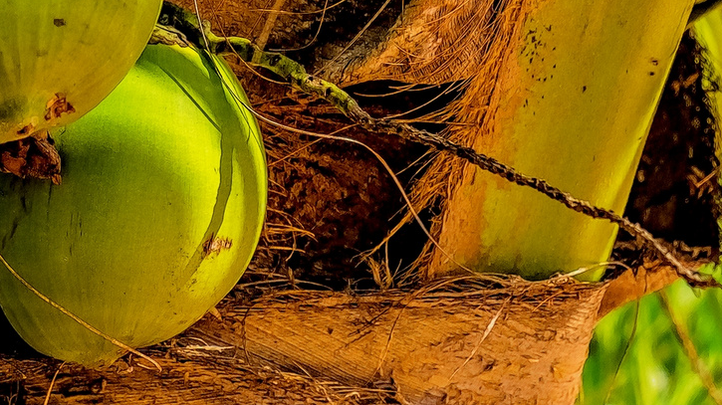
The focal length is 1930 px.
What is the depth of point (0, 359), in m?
1.254
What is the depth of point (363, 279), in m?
1.341
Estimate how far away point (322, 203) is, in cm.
134.0
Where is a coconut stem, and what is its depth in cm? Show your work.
Position in the image: (441, 143)
Opposite edges: (165, 18), (717, 284)
Span in pixels = sqrt((717 - 165)**2 + (284 - 18)**2) = 613 px
Physical span ~ 36.8 cm
Depth = focal length * physical span / span in pixels = 1930 * 36.8 / 613 = 115.9 cm
